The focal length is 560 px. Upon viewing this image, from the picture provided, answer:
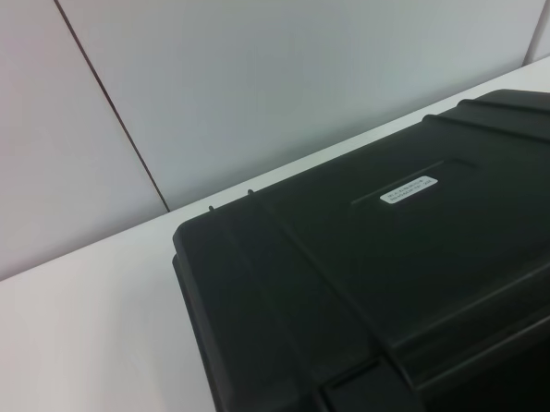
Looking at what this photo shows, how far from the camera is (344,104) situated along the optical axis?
1.908ft

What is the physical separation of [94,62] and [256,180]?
0.689ft

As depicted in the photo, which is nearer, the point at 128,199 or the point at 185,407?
the point at 185,407

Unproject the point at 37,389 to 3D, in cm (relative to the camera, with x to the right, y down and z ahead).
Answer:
(-17.6, 13.6, 42.6)

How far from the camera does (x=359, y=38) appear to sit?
1.714ft

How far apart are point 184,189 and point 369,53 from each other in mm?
226

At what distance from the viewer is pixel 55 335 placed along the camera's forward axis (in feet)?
1.529

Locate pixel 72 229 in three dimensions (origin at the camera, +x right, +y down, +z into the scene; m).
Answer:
(-0.194, 0.023, 0.548)

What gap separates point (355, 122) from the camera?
607 millimetres

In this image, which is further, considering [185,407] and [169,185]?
[169,185]

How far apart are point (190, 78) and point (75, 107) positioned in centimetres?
9.4

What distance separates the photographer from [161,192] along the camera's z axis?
56.5cm

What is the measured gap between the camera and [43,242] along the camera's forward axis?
0.544 m

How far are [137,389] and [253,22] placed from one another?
298 mm

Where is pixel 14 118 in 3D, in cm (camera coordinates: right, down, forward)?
(-19.7, -6.6, 43.3)

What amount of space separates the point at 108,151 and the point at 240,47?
146mm

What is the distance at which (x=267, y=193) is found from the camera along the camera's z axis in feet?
1.416

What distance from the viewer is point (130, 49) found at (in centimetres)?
42.9

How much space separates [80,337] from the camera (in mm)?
463

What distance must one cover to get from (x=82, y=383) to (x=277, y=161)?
0.948 ft
